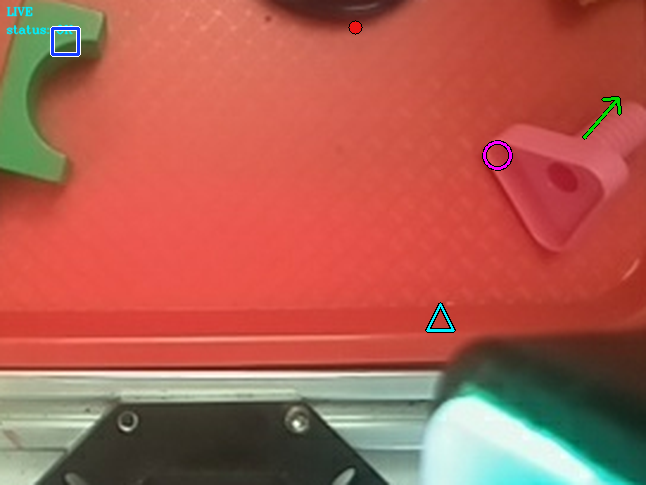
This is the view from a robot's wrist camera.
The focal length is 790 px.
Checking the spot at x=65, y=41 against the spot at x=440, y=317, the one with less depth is the spot at x=65, y=41.
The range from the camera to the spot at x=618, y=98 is 0.326 metres.
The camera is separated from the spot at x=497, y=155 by 0.307 metres.
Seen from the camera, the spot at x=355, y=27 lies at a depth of 0.300 metres.
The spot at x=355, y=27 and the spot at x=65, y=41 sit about 0.111 metres from each other.
